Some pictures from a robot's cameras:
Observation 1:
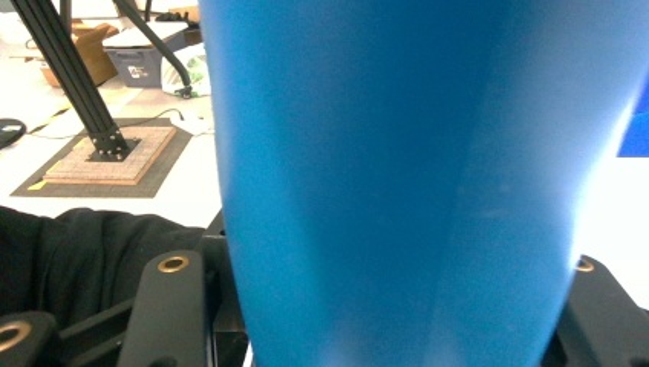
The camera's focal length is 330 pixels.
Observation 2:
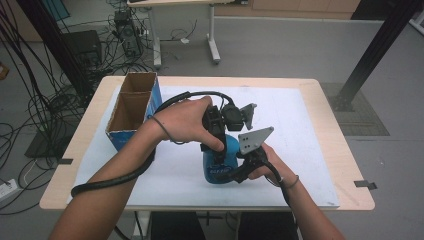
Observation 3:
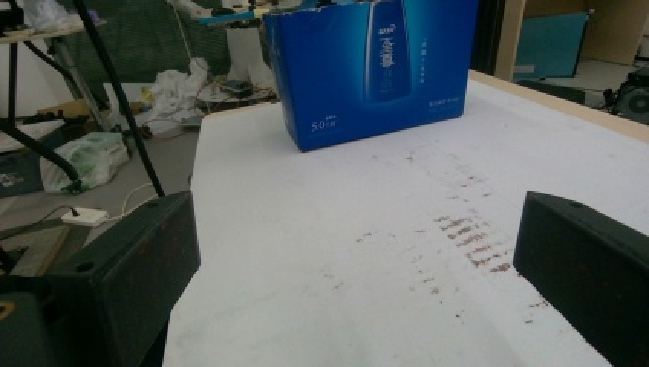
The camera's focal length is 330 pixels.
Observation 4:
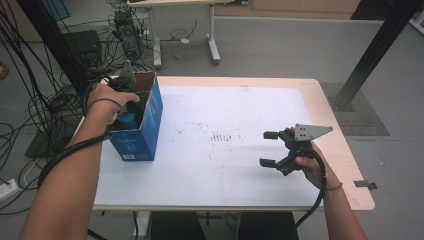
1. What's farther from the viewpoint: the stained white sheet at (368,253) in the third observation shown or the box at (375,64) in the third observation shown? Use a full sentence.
Given the stained white sheet at (368,253) in the third observation shown and the box at (375,64) in the third observation shown, the farther one from the lens is the box.
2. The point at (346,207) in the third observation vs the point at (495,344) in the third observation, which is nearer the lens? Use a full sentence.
Of the point at (495,344) in the third observation and the point at (346,207) in the third observation, the one nearer the lens is the point at (495,344) in the third observation.
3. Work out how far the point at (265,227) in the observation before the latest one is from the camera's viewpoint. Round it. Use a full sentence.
Looking through the camera, the point at (265,227) in the observation before the latest one is about 0.32 meters away.
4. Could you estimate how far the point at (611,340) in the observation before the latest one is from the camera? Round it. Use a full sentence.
The point at (611,340) in the observation before the latest one appears at a camera distance of 0.06 meters.
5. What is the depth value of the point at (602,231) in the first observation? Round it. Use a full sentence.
As far as I can tell, the point at (602,231) in the first observation is 0.24 meters from the camera.
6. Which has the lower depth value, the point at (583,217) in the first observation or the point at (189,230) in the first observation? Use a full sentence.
Comparing the point at (583,217) in the first observation with the point at (189,230) in the first observation, the nearer to the camera is the point at (583,217) in the first observation.
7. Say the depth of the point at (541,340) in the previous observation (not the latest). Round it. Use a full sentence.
The point at (541,340) in the previous observation (not the latest) lies at roughly 0.19 meters from the camera.
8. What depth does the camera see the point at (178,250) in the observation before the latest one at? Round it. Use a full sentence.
The camera is separated from the point at (178,250) in the observation before the latest one by 0.08 meters.
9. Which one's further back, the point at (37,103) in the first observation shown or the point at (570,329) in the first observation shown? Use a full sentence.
Looking at the point at (37,103) in the first observation shown and the point at (570,329) in the first observation shown, the one further back is the point at (37,103) in the first observation shown.
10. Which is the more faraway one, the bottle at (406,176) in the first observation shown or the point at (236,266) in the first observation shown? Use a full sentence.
Depth comparison of the bottle at (406,176) in the first observation shown and the point at (236,266) in the first observation shown: the farther is the point at (236,266) in the first observation shown.
